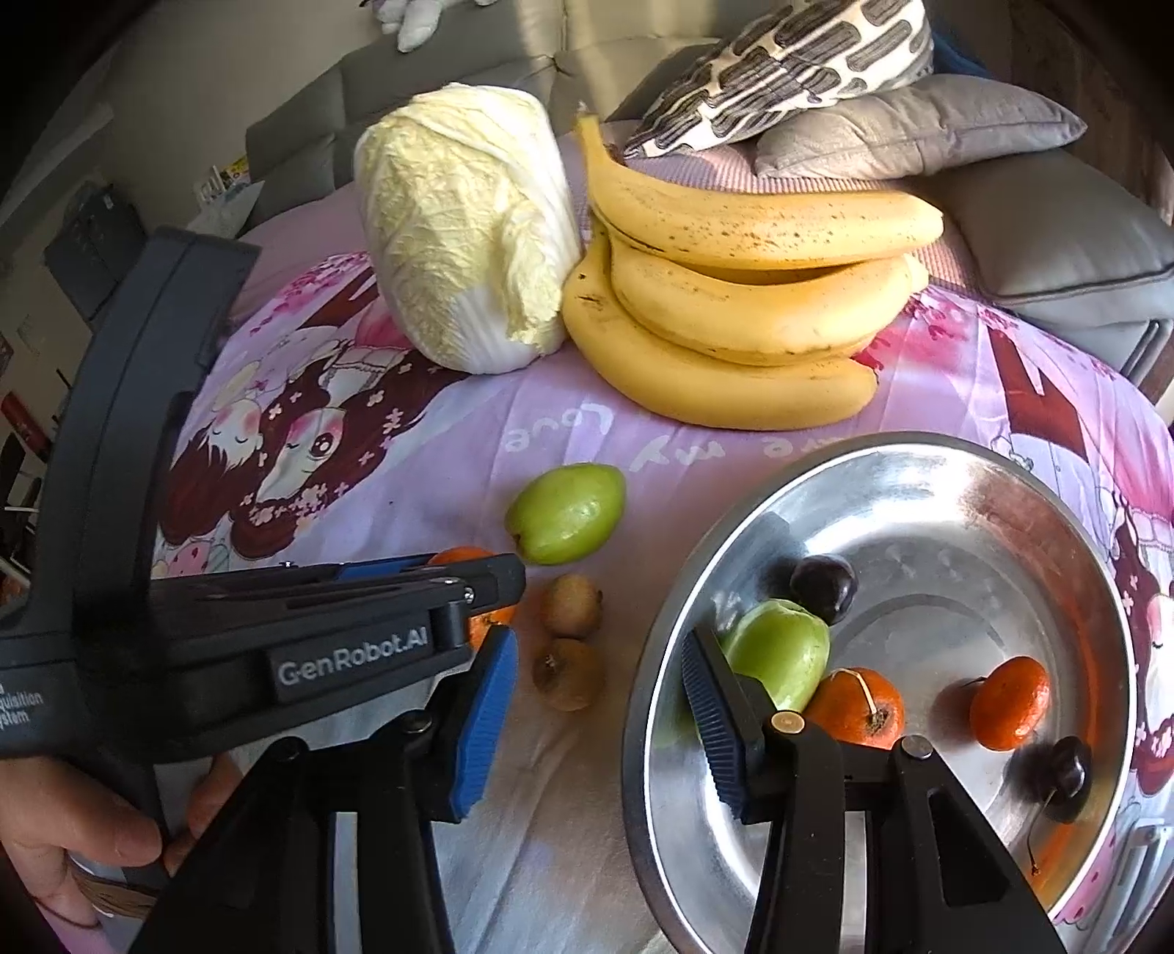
Suppose the dark round fruit at (821, 584) leans over sideways onto the green fruit at (569, 511). Which side of the dark round fruit at (821, 584) should be propped, right or left, camera's view?
left

Would a gripper starting at the right edge of the image have less or more risk of hitting the dark round fruit at (821, 584) than one at the left edge?
more

